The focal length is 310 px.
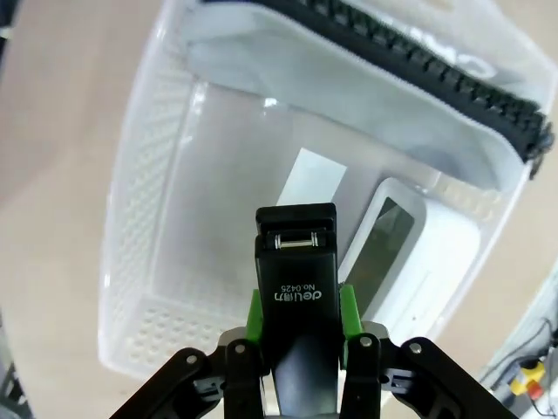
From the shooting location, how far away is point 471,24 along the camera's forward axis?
0.174m

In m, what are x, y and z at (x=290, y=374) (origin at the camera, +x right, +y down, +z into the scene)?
(0.002, 0.059, 0.117)

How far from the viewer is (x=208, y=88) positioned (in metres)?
0.192

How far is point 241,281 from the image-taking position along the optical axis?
249 millimetres

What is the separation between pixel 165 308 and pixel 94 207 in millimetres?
104

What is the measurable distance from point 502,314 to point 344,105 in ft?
1.060

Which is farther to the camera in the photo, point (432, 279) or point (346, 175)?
point (346, 175)

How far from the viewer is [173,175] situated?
0.210 metres

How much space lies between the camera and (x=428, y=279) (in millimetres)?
180

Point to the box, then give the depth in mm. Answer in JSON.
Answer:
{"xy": [418, 262], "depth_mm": 173}

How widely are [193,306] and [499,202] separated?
0.293 m

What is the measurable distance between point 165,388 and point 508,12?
0.338 m

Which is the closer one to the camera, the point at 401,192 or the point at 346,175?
the point at 401,192

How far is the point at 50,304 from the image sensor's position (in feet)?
0.793

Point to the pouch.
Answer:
(349,87)

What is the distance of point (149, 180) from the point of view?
199mm

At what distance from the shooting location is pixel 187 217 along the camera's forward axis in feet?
0.736

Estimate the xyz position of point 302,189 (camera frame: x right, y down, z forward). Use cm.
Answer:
(1.2, -2.6, 22.4)

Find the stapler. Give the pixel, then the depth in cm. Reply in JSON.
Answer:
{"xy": [297, 271], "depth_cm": 11.1}
